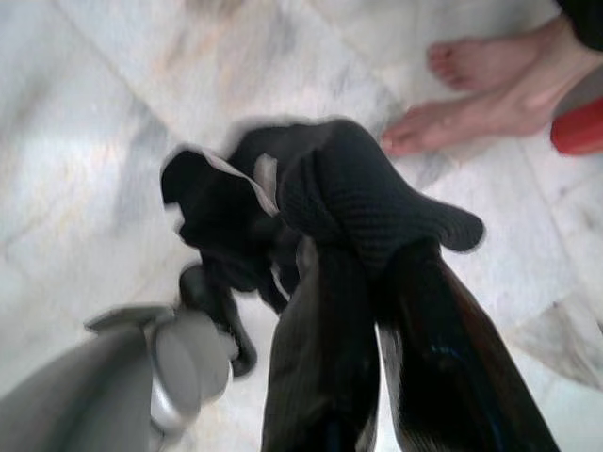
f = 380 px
how far away is the black knit garment seen at (330, 198) from the spot at pixel (446, 122)
Answer:
20.9 inches
how far away is the spot at pixel (524, 205) from the spot at pixel (557, 213)
Answer:
2.7 inches
how far away is the spot at pixel (163, 326) from the spot at pixel (14, 273)
Answer:
18.5 inches
how far away is the spot at pixel (175, 68) from the spot at pixel (420, 266)
Answer:
26.9 inches
